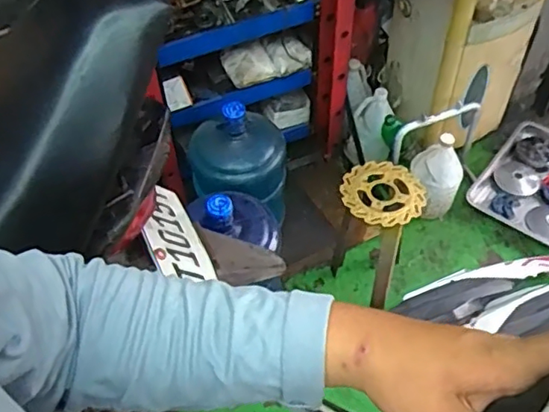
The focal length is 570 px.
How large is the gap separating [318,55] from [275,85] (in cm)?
15.7

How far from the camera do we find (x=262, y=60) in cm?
169.2

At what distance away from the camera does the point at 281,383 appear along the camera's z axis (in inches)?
14.53

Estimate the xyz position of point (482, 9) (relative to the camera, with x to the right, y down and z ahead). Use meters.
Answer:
(0.557, -0.526, 1.551)

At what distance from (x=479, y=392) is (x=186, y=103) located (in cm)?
144.2

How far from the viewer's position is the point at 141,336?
14.84 inches

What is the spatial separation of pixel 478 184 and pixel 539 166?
0.242m

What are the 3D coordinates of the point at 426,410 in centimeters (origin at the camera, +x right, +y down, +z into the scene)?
(8.3, 11.1, 31.5)

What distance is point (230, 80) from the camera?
68.05 inches

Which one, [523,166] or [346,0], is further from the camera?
[523,166]

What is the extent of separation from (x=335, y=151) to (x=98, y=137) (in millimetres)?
1435

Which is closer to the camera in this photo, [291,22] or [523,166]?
[291,22]

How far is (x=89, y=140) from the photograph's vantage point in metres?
0.573

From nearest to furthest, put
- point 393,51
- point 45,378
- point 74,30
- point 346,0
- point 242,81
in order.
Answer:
1. point 45,378
2. point 74,30
3. point 346,0
4. point 242,81
5. point 393,51

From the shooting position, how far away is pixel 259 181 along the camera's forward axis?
1538 millimetres

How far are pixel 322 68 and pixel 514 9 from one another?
550mm

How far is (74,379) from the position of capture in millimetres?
385

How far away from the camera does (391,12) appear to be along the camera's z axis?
186.9cm

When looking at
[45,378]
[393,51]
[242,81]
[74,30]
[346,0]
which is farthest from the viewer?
[393,51]

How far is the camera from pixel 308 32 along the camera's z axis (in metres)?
1.705

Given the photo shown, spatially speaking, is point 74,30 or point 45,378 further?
point 74,30

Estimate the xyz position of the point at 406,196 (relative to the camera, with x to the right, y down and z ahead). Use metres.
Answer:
(0.306, -0.022, 1.338)

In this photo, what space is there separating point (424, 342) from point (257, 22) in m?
1.344
